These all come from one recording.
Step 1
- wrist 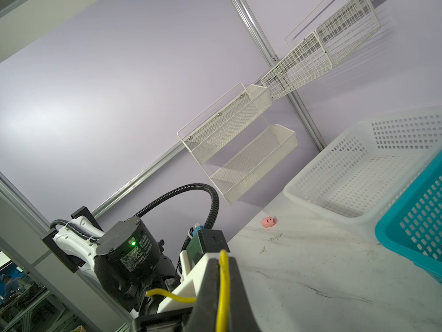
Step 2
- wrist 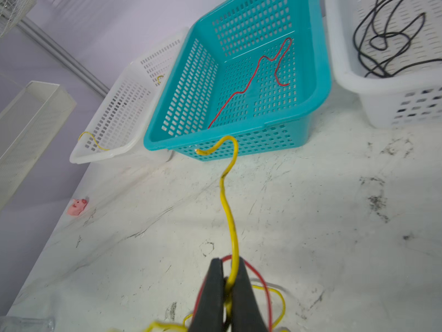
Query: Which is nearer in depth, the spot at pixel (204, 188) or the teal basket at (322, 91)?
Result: The teal basket at (322, 91).
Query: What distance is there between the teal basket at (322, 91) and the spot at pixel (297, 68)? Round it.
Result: 8 inches.
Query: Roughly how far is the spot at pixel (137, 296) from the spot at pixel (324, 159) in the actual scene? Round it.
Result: 13 inches.
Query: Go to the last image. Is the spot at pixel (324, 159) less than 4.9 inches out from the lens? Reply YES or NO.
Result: NO.
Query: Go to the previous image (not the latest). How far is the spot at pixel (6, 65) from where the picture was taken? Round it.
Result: 23 inches.
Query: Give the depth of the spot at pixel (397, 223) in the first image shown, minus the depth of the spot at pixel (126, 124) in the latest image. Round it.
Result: -10 inches.
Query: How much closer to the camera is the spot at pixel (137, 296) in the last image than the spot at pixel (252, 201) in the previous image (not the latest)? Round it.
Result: 20 inches.
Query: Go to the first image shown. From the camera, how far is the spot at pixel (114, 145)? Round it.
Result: 26 inches.
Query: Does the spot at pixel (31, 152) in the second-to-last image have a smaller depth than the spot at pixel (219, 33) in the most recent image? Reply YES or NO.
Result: NO.
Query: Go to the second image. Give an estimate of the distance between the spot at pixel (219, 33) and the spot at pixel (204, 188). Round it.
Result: 14 inches.
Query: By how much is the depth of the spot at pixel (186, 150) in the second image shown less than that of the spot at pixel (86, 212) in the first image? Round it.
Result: 6 inches.
